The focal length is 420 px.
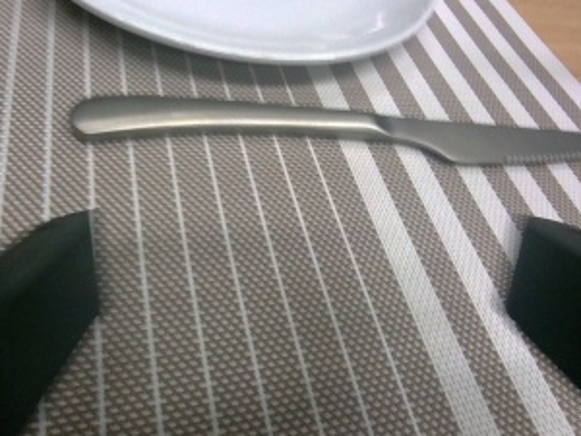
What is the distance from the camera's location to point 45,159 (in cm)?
12.7

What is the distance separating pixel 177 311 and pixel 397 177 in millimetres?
94

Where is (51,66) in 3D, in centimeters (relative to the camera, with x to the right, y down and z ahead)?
(-8.8, -5.6, 14.9)

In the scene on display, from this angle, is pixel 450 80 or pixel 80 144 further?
pixel 450 80

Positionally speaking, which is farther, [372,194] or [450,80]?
[450,80]

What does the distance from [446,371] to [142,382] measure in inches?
3.29

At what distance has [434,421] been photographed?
11.4 centimetres

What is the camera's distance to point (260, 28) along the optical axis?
0.602ft

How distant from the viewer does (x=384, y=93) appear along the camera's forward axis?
185mm

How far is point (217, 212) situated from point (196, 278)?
24 millimetres

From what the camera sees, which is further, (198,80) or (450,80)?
(450,80)

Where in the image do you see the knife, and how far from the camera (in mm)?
[318,130], 161 mm

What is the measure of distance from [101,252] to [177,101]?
0.209 feet

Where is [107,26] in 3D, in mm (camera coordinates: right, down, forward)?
(-76, -79, 168)

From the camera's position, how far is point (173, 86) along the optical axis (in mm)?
158

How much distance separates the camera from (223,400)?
0.103 metres

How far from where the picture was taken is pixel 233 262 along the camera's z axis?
0.124m

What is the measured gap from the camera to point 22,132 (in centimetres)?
13.0
